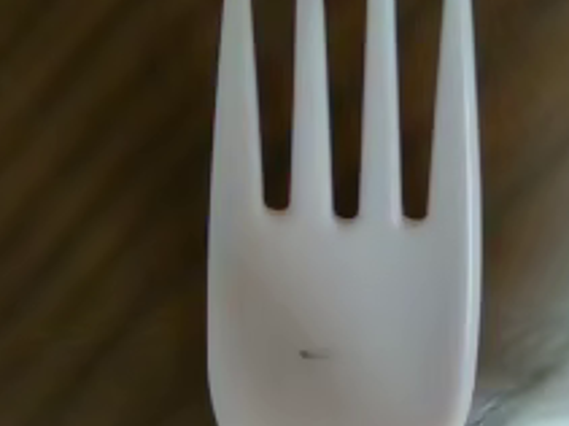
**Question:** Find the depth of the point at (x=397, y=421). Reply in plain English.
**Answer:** I'd say 87 millimetres.

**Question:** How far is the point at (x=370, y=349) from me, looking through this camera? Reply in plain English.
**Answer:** Approximately 85 millimetres.

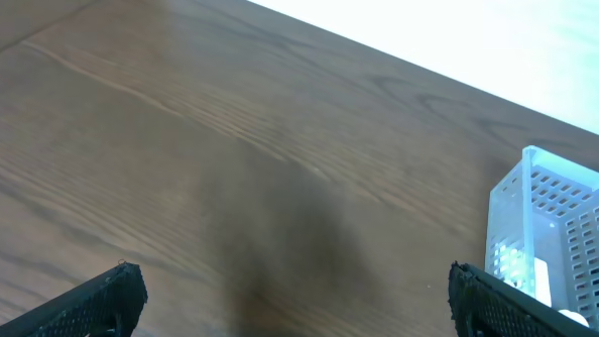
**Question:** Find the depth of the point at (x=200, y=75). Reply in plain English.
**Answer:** I'd say 509 millimetres.

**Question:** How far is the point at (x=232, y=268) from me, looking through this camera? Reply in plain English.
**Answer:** Approximately 344 millimetres.

